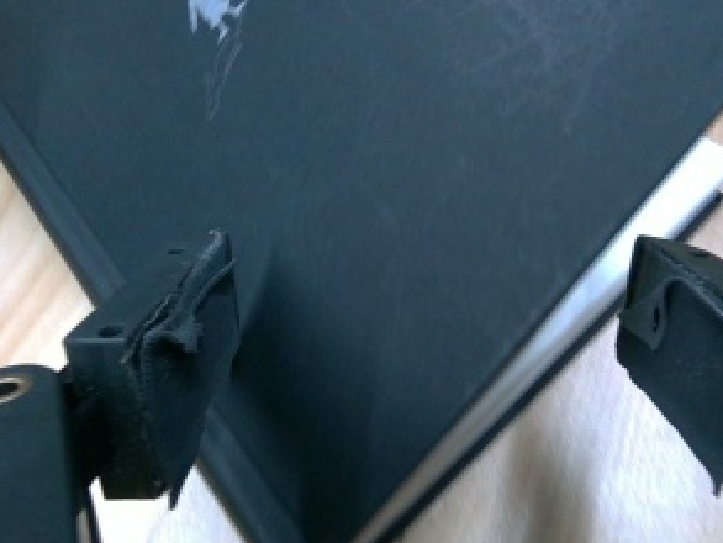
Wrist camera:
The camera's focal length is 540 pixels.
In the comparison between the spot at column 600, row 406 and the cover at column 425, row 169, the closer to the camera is the cover at column 425, row 169.
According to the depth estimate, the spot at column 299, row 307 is 0.097 metres from the camera.
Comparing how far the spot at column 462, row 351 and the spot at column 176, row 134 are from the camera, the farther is the spot at column 176, row 134.
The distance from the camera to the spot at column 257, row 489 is 0.097 metres.
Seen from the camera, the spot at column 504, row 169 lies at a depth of 0.082 metres.
